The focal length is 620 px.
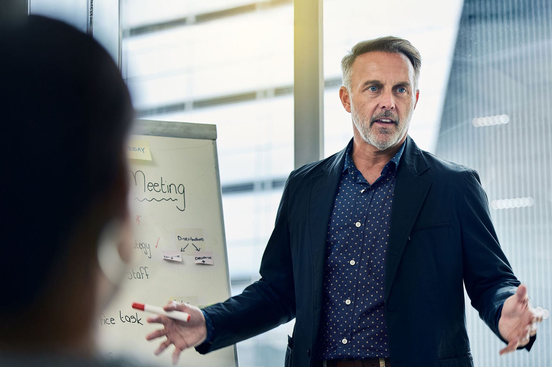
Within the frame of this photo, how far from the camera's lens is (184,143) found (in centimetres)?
277

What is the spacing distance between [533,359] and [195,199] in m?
1.56

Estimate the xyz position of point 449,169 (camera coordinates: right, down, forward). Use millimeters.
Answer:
(585, -47, 2072)

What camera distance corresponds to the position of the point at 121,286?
48 centimetres

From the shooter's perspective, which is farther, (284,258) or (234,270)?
(234,270)

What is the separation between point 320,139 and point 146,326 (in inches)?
47.7

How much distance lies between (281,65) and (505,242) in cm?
141

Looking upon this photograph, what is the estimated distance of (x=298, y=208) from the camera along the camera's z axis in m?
2.23

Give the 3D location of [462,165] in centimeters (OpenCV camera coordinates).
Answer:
(68, -7, 225)

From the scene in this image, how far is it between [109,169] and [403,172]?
5.68 feet

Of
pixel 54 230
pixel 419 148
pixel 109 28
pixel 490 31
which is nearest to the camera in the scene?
pixel 54 230

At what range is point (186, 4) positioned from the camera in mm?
3480

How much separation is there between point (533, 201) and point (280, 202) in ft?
3.55

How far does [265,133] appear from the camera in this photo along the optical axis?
3.19 metres

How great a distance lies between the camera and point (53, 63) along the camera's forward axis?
45cm

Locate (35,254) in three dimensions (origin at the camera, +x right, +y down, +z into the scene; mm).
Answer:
(-164, 48, 431)

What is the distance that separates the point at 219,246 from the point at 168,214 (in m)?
0.26

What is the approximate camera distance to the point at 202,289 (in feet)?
8.59

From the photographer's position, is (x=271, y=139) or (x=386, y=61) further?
(x=271, y=139)

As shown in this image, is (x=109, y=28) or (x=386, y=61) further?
(x=109, y=28)

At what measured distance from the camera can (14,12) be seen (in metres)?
0.46

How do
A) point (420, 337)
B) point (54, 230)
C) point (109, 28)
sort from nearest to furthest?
point (54, 230) → point (420, 337) → point (109, 28)

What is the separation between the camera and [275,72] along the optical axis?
3.21m
